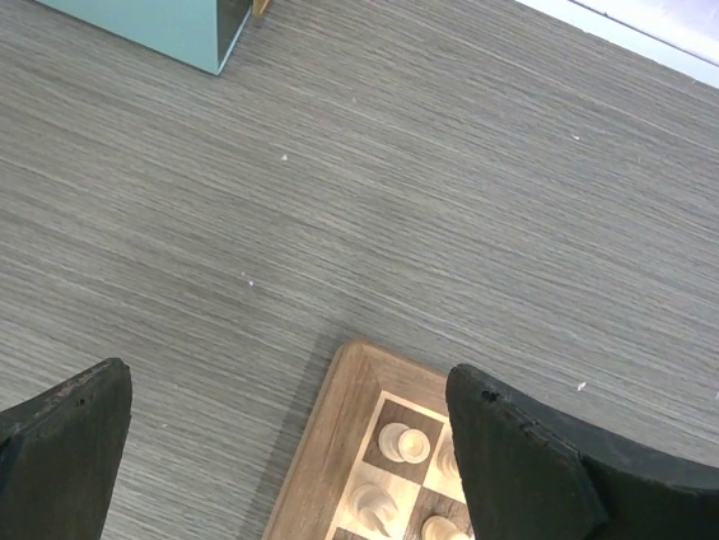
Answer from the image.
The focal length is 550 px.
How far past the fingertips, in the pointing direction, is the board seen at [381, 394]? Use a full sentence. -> Looking down the gripper's axis, the fingertips are behind the board seen at [381, 394] by 5.2 centimeters.
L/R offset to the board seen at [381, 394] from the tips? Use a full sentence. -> The horizontal offset in the image from the tool tip to the board seen at [381, 394] is 4.2 centimeters right.
